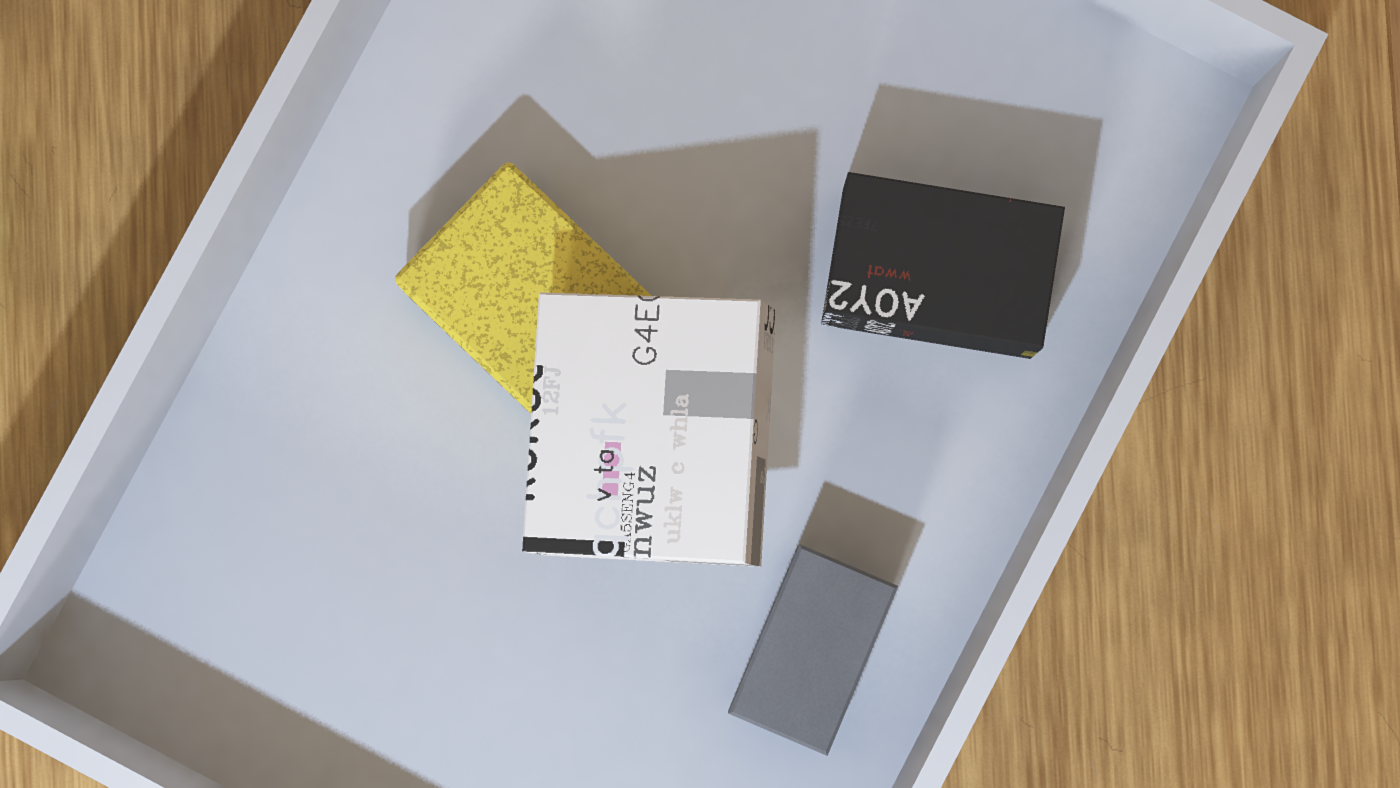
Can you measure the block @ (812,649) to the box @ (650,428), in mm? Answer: That's roughly 96 mm.
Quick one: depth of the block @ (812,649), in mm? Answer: Looks like 950 mm.
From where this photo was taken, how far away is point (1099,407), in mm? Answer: About 947 mm from the camera.
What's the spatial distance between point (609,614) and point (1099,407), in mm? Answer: It's about 184 mm.
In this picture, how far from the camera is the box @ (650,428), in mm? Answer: Its depth is about 921 mm.
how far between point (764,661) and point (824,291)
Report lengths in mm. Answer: They're about 135 mm apart.
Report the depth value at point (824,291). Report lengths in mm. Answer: Close to 994 mm.
